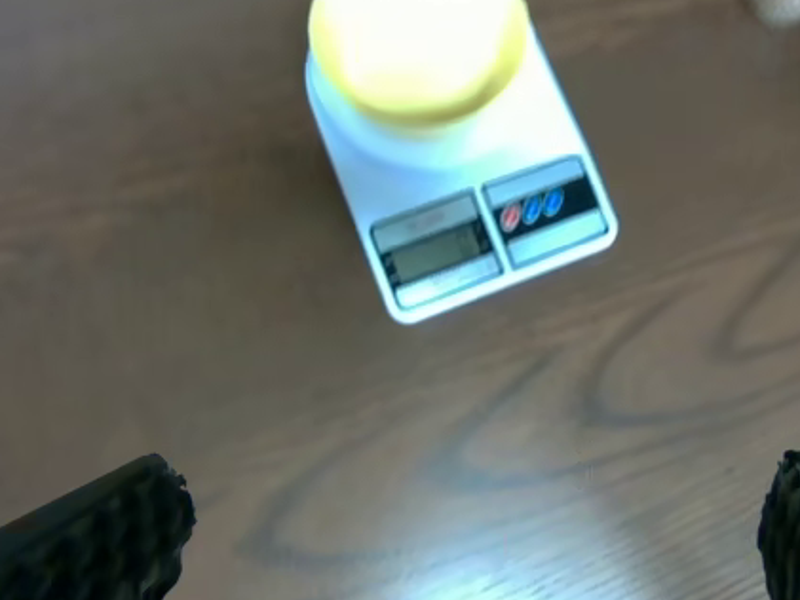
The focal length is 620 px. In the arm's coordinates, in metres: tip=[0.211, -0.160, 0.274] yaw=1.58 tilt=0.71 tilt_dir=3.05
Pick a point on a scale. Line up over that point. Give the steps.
Scale: pixel (476, 226)
Going straight down, the gripper lands at: (438, 455)
Error right in the picture ≈ 0.019 m
Error up in the picture ≈ 0.135 m
Picture right, in the arm's axes = (cos(yaw), sin(yaw)) = (cos(1.58), sin(1.58)) = (-0.009, 1.000)
Picture up, in the arm's axes = (-sin(yaw), cos(yaw)) = (-1.000, -0.009)
Move = error right × picture right + error up × picture up = 0.019 × (-0.009, 1.000) + 0.135 × (-1.000, -0.009) = (-0.135, 0.018) m
Target = tip + move = (0.211, -0.160) + (-0.135, 0.018) = (0.076, -0.142) m
Distance to move = √((-0.135)² + 0.018²) = 0.136 m
Lined up before moving (within 0.02 m)? 0.136 ≥ 0.02, so no
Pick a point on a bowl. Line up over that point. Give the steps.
Bowl: pixel (420, 27)
Going straight down, the gripper lands at: (438, 455)
Error right in the picture ≈ -0.019 m
Error up in the picture ≈ 0.250 m
Picture right, in the arm's axes = (cos(yaw), sin(yaw)) = (cos(1.58), sin(1.58)) = (-0.009, 1.000)
Picture up, in the arm's axes = (-sin(yaw), cos(yaw)) = (-1.000, -0.009)
Move = error right × picture right + error up × picture up = -0.019 × (-0.009, 1.000) + 0.250 × (-1.000, -0.009) = (-0.250, -0.021) m
Target = tip + move = (0.211, -0.160) + (-0.250, -0.021) = (-0.039, -0.181) m
Distance to move = √((-0.250)² + (-0.021)²) = 0.251 m
Lined up before moving (within 0.02 m)? 0.251 ≥ 0.02, so no
